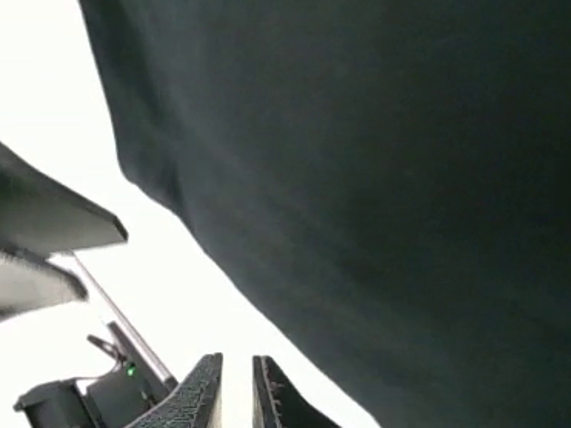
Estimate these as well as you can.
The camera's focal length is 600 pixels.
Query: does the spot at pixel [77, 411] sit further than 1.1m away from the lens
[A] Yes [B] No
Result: [B] No
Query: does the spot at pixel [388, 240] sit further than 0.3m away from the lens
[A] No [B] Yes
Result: [A] No
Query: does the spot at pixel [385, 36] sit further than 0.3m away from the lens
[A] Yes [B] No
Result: [B] No
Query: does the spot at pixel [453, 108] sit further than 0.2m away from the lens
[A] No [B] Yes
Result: [A] No
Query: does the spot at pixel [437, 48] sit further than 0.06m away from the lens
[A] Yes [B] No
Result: [A] Yes
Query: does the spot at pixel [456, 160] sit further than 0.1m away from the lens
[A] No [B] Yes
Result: [B] Yes
